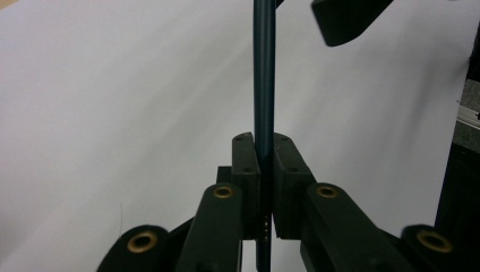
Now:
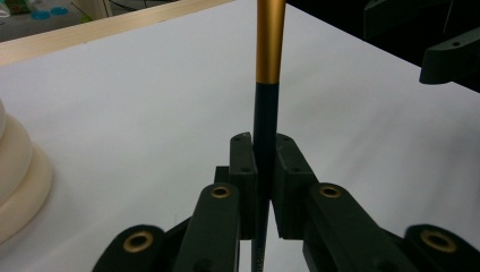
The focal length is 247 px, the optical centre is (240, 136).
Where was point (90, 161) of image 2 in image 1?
[14, 167]
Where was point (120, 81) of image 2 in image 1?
[31, 63]
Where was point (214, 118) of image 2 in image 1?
[151, 83]
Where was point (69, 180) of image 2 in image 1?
out of view
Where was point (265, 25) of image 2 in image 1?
moved
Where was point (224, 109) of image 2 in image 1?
[161, 70]
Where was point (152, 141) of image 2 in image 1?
[83, 126]
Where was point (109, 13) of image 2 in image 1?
out of view
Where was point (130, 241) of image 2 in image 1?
on the gripper
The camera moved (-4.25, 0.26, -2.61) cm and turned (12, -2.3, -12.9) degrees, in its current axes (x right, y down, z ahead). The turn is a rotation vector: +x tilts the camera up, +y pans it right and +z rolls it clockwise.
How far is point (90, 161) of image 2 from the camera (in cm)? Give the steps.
Match in image 1: (14, 167)
Lens distortion: small
Corrected for the turn = (14, 167) rotated by (-12, 2.3, 12.9) degrees = (19, 168)
Shift in x = 19 - 90 = -71 px
Pixels from centre = 19 - 240 = -221 px
Depth = (focal length · move right - pixels from centre · move ahead) / shift = (247 · (-4.25) - (-221) · (-2.61)) / (-71) = (-1049.75 - 576.81) / (-71) = -1626.56 / (-71) = 22.9 cm
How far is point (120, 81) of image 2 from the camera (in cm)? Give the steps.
Match in image 1: (31, 63)
Lens distortion: small
Corrected for the turn = (31, 63) rotated by (-12, 2.3, 12.9) degrees = (72, 78)
Shift in x = 72 - 120 = -48 px
Pixels from centre = 72 - 240 = -168 px
Depth = (focal length · move right - pixels from centre · move ahead) / shift = (247 · (-4.25) - (-168) · (-2.61)) / (-48) = (-1049.75 - 438.48) / (-48) = -1488.23 / (-48) = 31.0 cm
